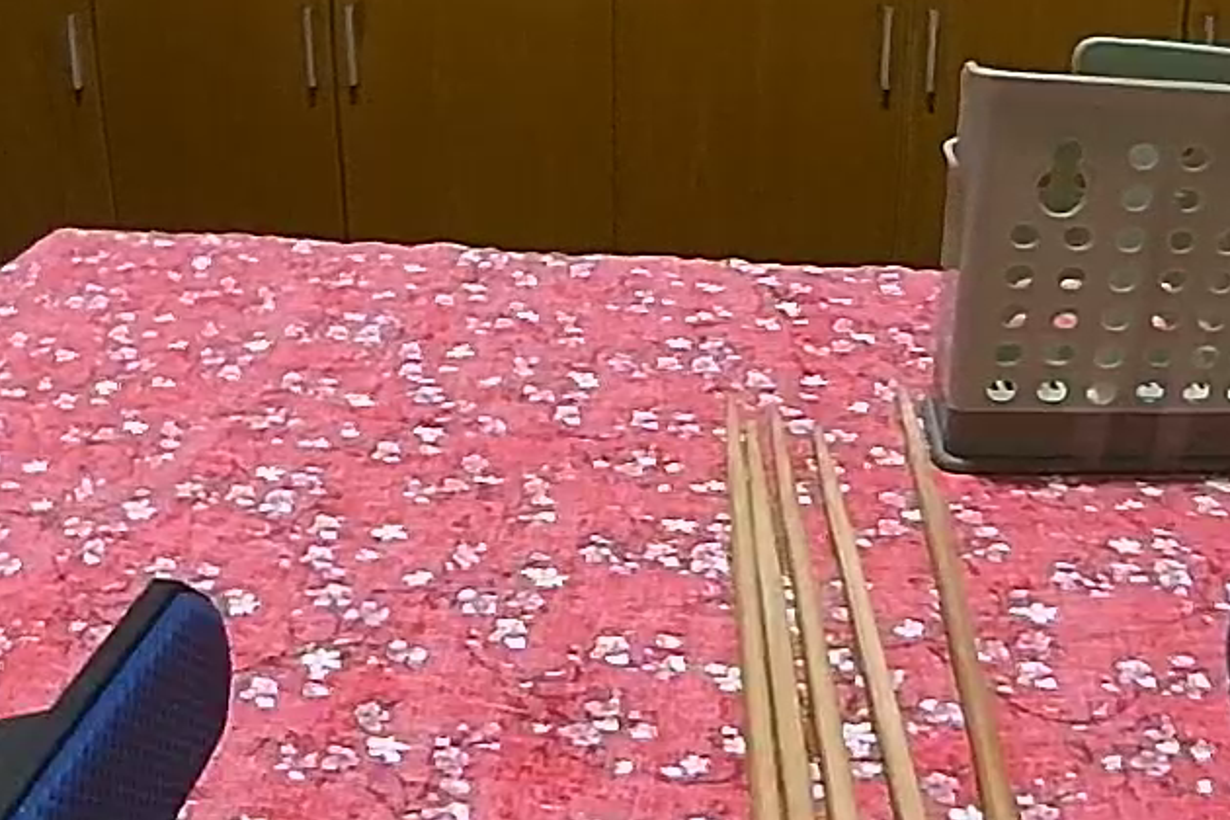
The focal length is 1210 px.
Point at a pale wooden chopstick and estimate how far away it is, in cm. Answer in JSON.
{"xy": [869, 656], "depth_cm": 31.2}
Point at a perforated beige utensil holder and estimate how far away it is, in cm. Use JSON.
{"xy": [1129, 233], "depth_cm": 38.4}
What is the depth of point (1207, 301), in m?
0.391
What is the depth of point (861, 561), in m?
0.365
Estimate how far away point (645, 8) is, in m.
1.521
